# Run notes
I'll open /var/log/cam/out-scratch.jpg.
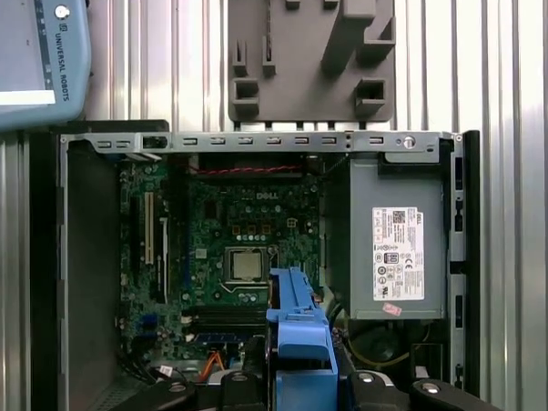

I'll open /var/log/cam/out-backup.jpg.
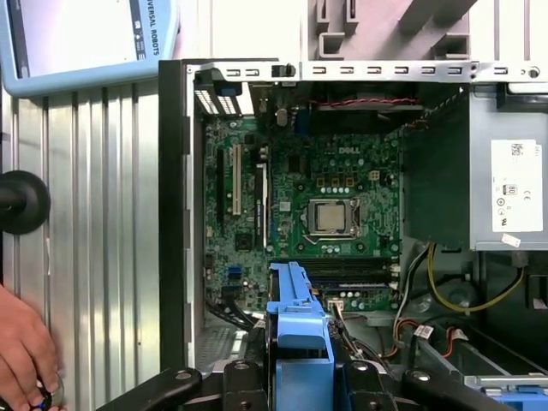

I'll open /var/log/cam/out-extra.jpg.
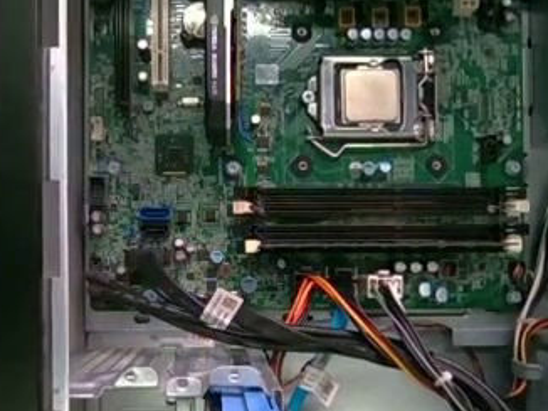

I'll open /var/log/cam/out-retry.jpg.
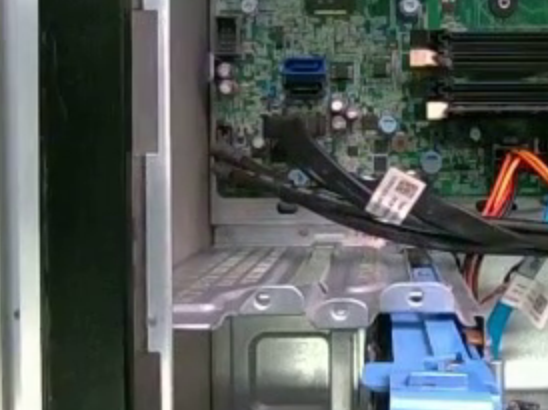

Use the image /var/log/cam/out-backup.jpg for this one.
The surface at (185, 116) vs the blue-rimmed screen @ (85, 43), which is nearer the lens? the surface at (185, 116)
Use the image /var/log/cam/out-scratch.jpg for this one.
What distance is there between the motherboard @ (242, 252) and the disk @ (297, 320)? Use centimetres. around 30.0 centimeters
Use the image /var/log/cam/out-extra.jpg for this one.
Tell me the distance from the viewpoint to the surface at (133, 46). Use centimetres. around 37.2 centimeters
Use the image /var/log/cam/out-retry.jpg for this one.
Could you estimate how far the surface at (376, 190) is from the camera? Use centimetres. around 25.6 centimeters
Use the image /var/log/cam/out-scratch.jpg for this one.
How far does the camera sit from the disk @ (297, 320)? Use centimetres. around 13.9 centimeters
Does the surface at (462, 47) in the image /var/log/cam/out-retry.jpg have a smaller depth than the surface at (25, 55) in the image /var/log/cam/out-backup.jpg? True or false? true
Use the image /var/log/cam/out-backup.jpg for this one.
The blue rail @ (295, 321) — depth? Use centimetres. around 12.8 centimeters
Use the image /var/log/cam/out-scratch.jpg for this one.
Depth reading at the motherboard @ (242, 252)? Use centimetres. around 43.4 centimeters
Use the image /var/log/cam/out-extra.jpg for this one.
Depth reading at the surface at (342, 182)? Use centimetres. around 37.7 centimeters
